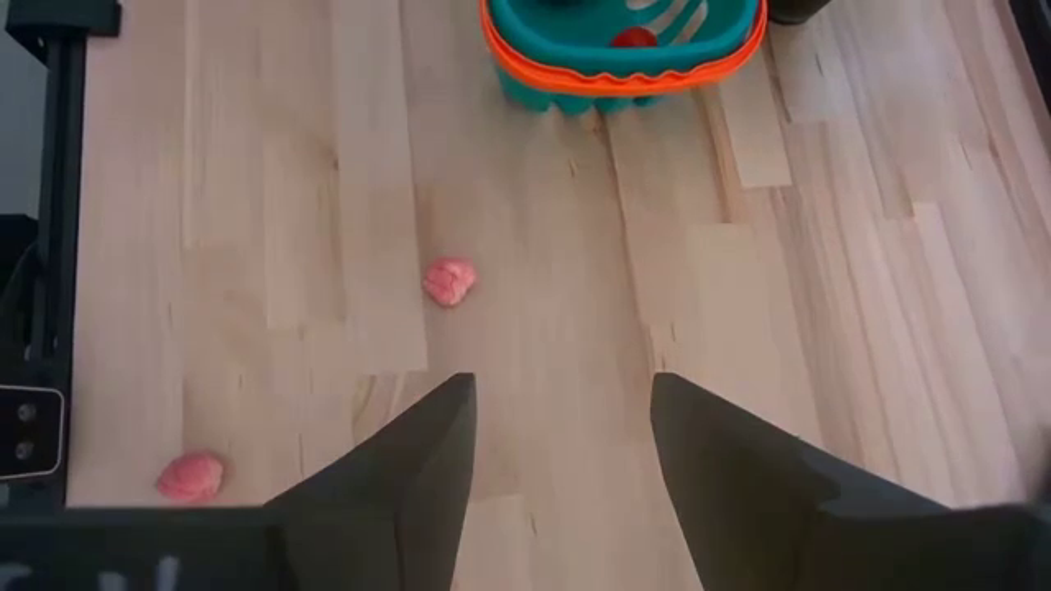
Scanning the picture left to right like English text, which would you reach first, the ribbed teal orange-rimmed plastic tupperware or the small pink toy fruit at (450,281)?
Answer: The small pink toy fruit.
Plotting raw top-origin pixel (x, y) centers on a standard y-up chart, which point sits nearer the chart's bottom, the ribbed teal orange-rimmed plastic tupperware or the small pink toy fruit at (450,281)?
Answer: The ribbed teal orange-rimmed plastic tupperware.
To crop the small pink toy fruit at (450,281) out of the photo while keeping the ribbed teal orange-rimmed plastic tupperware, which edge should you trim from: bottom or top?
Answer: Bottom.
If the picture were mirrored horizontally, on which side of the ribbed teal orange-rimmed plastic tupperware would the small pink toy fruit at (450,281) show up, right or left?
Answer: Right.
